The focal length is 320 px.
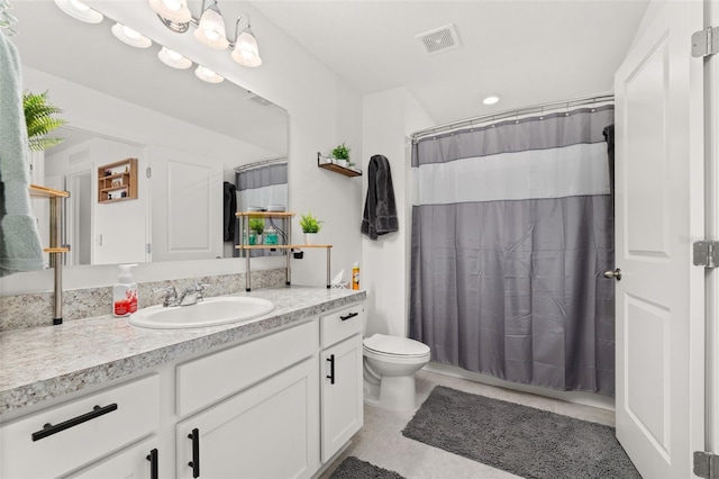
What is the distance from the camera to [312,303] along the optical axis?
4.47 feet

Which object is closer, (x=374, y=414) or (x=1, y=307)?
(x=1, y=307)

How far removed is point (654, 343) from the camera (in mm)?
1354

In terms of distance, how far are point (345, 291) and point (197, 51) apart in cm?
135

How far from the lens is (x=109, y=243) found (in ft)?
3.92

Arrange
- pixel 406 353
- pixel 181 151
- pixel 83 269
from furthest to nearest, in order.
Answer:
1. pixel 406 353
2. pixel 181 151
3. pixel 83 269

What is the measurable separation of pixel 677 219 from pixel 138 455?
189 centimetres

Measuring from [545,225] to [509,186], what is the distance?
36cm

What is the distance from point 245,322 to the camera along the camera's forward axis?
1035 millimetres

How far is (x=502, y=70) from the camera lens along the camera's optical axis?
2.40m

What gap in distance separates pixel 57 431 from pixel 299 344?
0.73 meters

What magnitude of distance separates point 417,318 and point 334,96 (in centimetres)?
188

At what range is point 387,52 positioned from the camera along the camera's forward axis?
2172mm

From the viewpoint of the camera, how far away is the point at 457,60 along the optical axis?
2268 millimetres

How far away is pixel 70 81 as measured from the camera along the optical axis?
111cm

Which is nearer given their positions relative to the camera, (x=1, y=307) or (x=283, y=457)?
(x=1, y=307)

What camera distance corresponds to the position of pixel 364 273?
2727 mm

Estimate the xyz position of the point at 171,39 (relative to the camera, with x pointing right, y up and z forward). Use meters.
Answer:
(-0.82, 0.87, 1.38)

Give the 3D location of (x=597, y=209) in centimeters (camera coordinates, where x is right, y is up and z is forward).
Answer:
(148, 19, 198)

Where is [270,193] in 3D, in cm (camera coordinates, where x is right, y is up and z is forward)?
(-51, 26, 182)

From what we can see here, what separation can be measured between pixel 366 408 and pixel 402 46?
7.92ft

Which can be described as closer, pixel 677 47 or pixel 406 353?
pixel 677 47

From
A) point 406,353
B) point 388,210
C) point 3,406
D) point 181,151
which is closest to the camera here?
point 3,406
